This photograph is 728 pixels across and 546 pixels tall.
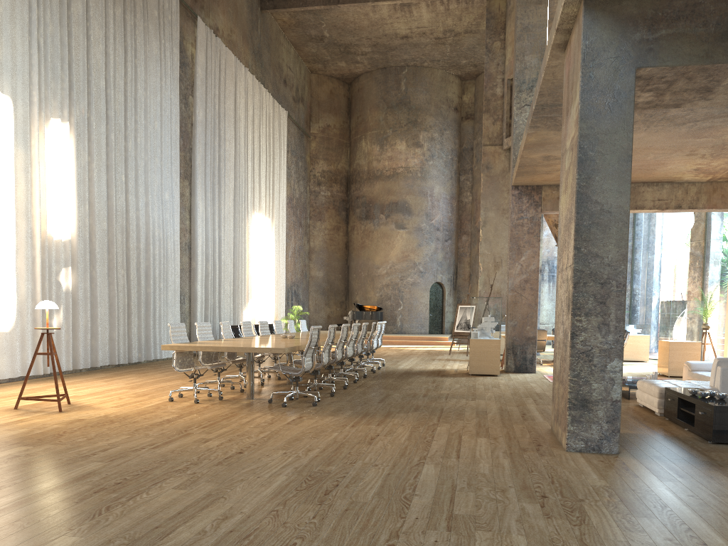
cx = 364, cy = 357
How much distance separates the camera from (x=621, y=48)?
5.21 metres

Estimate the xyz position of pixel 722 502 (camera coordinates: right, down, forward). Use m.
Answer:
(2.32, 0.94, 4.05)

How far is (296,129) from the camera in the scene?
25.1 metres

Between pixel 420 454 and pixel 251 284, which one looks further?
pixel 251 284

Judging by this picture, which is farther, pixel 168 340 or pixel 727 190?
pixel 168 340

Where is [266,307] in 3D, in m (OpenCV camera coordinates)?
(-3.36, -1.73, 21.61)

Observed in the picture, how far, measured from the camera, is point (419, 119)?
26312mm

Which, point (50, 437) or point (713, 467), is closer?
point (713, 467)

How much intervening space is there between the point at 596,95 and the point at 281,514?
428 centimetres

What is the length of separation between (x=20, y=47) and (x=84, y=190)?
2.47m

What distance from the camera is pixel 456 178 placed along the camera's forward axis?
27594 millimetres

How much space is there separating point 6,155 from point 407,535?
9.39 meters

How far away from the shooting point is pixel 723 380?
7398 mm

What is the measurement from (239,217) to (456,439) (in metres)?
14.7

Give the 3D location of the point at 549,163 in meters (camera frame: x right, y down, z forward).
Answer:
(3.24, -3.38, 10.88)

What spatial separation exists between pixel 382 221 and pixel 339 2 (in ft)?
28.9

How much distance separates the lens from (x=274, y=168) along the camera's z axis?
21957mm

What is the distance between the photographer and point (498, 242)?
19679 mm

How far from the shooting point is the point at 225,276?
1802cm

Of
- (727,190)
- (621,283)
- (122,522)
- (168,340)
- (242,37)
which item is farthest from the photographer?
(242,37)

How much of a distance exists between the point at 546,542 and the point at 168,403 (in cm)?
587

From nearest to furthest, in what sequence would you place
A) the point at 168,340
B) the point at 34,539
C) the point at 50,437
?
the point at 34,539 → the point at 50,437 → the point at 168,340

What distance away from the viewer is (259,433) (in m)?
6.12
